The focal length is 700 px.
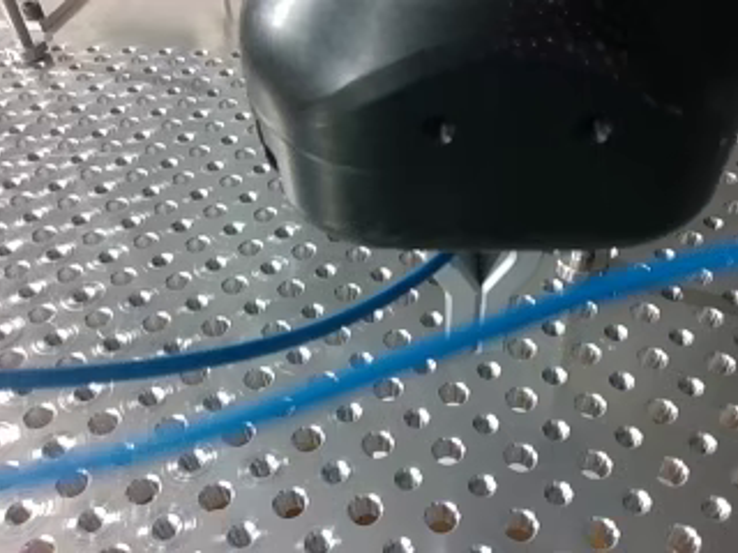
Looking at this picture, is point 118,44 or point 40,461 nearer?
point 40,461

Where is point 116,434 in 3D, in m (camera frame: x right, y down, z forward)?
(-0.072, 0.045, 0.207)

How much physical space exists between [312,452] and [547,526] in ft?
0.218

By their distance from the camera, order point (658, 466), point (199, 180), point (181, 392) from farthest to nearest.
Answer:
point (199, 180), point (181, 392), point (658, 466)

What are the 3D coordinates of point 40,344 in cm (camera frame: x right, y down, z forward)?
(-10.5, 2.2, 23.5)

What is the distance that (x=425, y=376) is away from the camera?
213 mm

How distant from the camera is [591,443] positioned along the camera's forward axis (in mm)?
191

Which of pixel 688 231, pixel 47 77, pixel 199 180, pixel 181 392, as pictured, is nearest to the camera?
pixel 181 392

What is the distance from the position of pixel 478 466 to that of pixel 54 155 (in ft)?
0.765

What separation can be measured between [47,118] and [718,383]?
12.15 inches

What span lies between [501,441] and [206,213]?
15.1cm

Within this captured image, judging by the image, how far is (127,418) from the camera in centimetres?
21.1

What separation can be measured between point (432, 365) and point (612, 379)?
2.17 inches

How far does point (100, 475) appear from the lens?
0.197 meters

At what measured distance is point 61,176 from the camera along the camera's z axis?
0.998 ft

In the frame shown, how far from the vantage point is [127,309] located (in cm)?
24.3

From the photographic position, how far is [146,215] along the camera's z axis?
0.281 metres

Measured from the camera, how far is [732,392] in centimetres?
20.0

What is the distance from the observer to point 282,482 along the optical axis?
7.51 inches

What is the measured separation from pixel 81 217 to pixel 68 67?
5.20 inches

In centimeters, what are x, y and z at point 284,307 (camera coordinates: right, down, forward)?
(-2.8, 1.1, 23.9)

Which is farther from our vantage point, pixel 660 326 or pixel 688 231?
pixel 688 231

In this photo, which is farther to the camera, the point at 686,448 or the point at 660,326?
the point at 660,326
